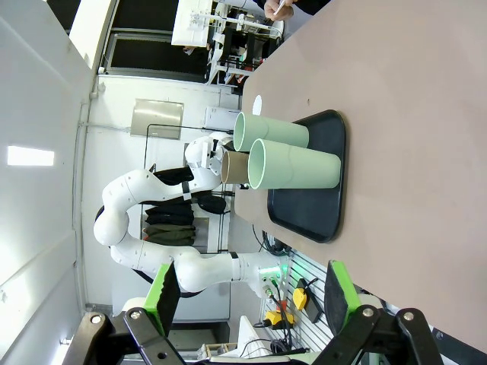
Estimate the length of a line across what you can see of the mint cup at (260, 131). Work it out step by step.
Physical size ~ 17.0 cm
Edges: (234, 131), (308, 131)
Apparent size = 308 - 234 = 74 px
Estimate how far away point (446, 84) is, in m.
0.268
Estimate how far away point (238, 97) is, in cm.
437.1
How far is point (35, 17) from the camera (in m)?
1.585
